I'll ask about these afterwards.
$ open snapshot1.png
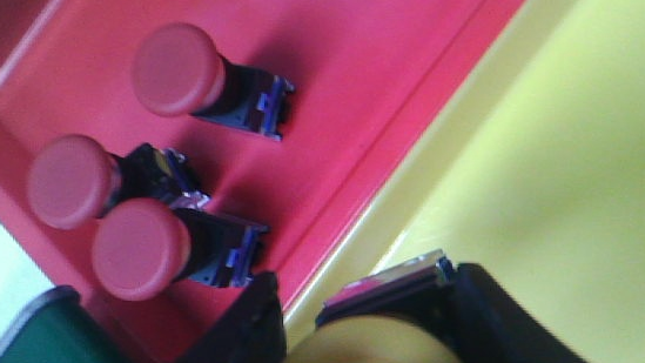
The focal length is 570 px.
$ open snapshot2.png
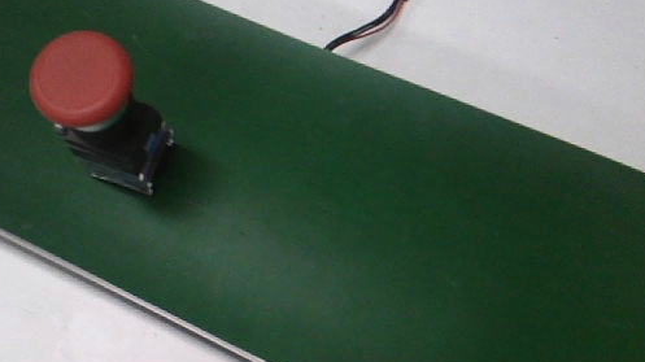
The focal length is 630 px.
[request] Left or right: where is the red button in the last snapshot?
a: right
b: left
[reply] b: left
